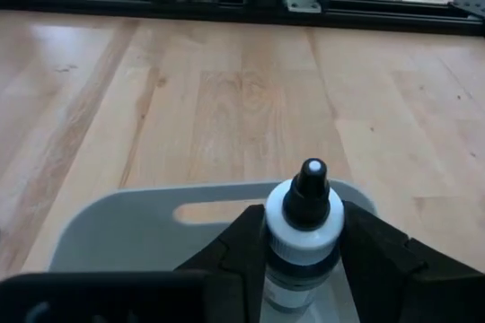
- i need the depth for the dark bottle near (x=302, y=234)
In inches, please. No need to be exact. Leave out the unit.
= 4
